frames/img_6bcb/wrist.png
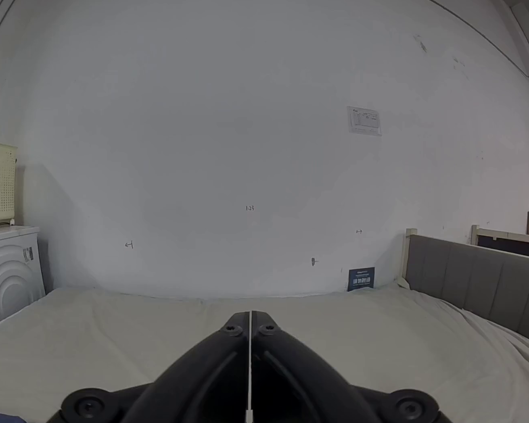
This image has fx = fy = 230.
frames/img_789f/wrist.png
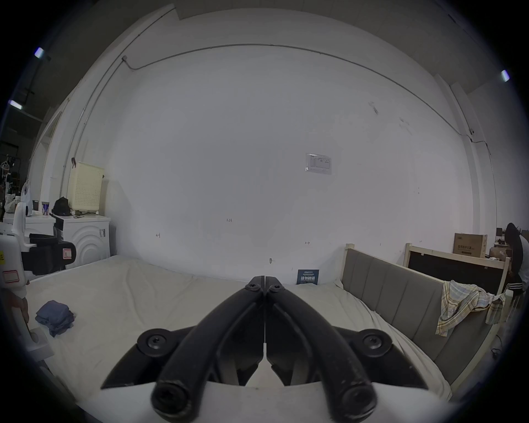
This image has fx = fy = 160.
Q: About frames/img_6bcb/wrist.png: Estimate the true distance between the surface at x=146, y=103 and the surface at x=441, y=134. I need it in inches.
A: 76.5
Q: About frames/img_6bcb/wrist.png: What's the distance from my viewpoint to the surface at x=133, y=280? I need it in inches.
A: 42.1
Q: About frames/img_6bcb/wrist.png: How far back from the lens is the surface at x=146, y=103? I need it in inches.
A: 41.5
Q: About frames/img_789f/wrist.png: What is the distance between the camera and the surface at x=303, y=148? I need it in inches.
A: 46.9
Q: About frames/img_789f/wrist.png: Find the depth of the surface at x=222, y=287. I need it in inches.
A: 37.5
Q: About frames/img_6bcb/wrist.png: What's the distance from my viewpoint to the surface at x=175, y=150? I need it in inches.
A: 42.8
